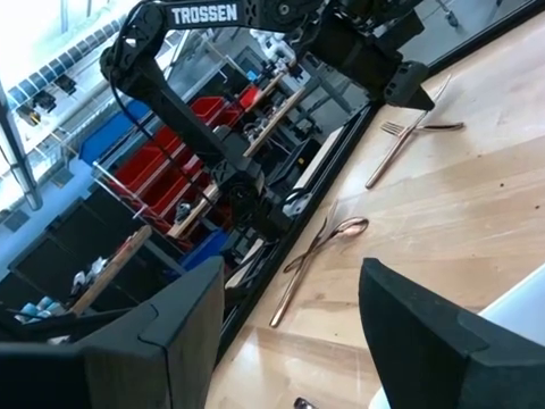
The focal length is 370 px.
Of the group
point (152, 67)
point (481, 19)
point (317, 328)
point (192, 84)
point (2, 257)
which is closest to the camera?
point (317, 328)

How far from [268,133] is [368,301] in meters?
3.08

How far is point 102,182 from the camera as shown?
3.39 m

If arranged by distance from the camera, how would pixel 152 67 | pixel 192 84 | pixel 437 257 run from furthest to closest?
pixel 192 84, pixel 152 67, pixel 437 257

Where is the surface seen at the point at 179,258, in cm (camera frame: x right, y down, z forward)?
(-77.9, 45.2, 304.7)

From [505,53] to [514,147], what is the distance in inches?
9.33

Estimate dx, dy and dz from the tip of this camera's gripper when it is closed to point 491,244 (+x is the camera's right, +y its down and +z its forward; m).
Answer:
(0.171, 0.014, 0.194)

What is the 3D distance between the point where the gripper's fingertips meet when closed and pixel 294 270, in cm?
44.4

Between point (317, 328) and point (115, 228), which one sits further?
point (115, 228)

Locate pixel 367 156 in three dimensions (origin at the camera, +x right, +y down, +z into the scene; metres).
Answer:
(0.165, -0.084, 0.653)

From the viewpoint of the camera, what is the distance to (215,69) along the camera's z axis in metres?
4.60

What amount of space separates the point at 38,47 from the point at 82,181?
1.44 m

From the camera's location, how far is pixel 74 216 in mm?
3946

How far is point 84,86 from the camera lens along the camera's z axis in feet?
12.96

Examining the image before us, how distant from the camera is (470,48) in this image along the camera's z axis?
0.62 m

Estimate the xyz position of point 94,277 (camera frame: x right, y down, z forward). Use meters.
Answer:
(-1.151, 0.474, 2.314)

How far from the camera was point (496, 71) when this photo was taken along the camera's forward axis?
510mm

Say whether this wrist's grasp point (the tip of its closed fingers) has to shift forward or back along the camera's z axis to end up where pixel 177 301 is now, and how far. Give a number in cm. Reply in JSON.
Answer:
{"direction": "back", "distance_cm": 3.6}

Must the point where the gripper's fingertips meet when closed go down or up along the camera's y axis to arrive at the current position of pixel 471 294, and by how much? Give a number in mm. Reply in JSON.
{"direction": "down", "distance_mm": 49}

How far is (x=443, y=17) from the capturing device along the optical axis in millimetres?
3918

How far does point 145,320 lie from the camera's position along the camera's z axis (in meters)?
0.07

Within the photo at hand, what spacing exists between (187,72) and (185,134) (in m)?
4.35

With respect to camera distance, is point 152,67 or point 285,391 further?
point 152,67

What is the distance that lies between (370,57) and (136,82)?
1.068 ft

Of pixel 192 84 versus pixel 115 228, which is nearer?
pixel 115 228

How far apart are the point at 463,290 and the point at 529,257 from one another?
0.166ft

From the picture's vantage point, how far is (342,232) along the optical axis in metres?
0.51
